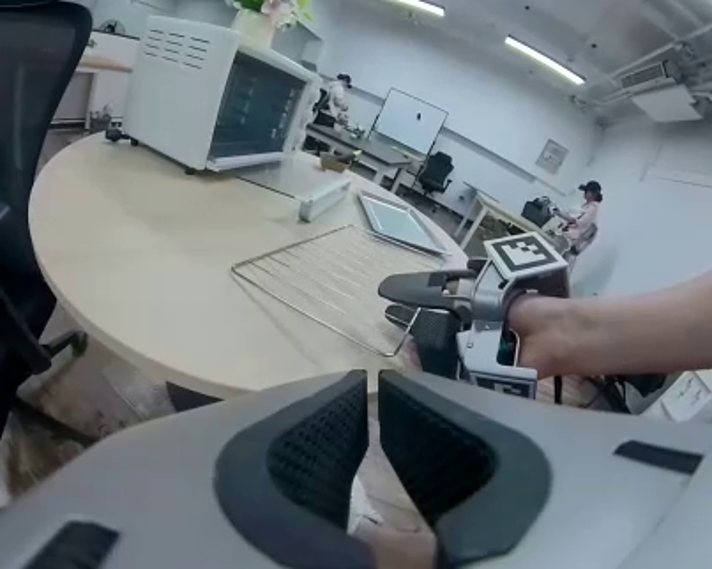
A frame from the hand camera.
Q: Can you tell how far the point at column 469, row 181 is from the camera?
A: 437.2 centimetres
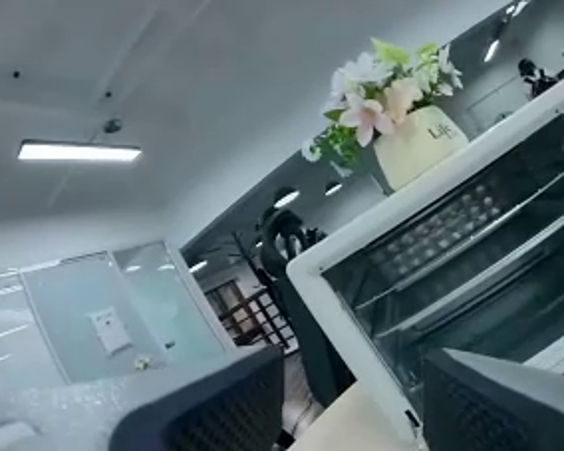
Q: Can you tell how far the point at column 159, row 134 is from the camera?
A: 400.8 centimetres
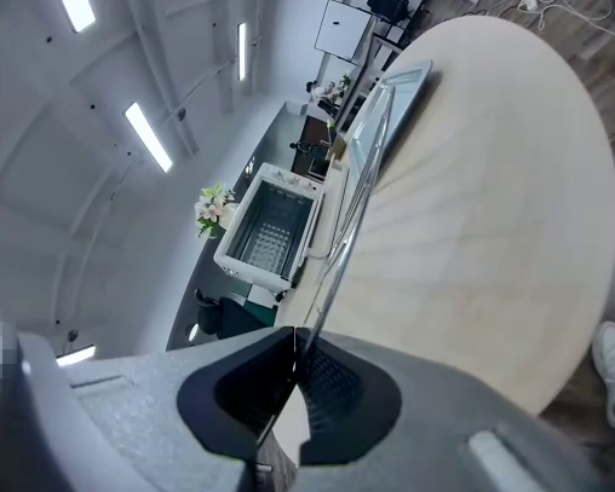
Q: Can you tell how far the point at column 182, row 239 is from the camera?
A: 300.4 centimetres
